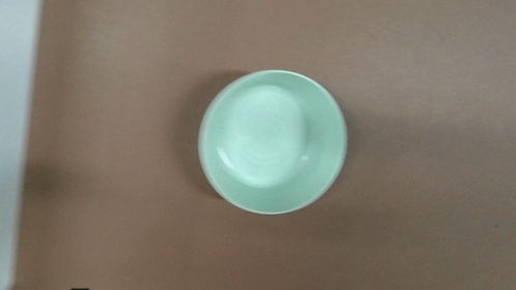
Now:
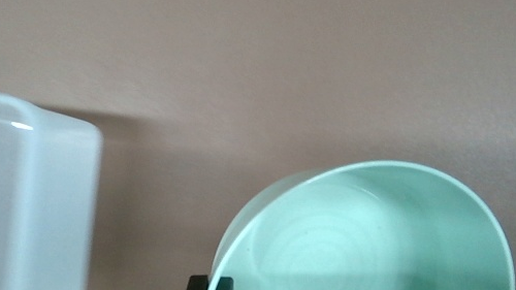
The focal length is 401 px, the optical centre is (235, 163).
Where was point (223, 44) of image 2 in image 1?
out of view
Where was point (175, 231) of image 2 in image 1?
[110, 60]
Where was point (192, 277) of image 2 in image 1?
on the gripper
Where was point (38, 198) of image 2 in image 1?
out of view
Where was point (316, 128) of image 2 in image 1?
out of view
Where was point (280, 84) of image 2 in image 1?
out of view
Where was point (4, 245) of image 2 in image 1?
out of view
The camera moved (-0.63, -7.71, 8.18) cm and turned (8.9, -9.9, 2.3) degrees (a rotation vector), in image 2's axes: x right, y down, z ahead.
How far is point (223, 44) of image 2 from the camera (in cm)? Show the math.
Same point in image 1: out of view, so can't triangulate
Depth: about 27.1 cm
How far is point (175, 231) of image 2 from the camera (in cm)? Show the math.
Same point in image 1: (110, 60)
Lens distortion: small
Corrected for the turn = (110, 60) rotated by (-8.9, 9.9, -2.3) degrees = (183, 130)
Disparity in y = 130 - 231 = -101 px
Pixels from centre = 130 - 163 = -33 px
Depth = (focal length * move down - pixels from centre * move ahead) / disparity = (401 * (-7.71) - (-33) * 8.18) / (-101) = (-3091.71 - (-269.94)) / (-101) = -2821.77 / (-101) = 27.9 cm
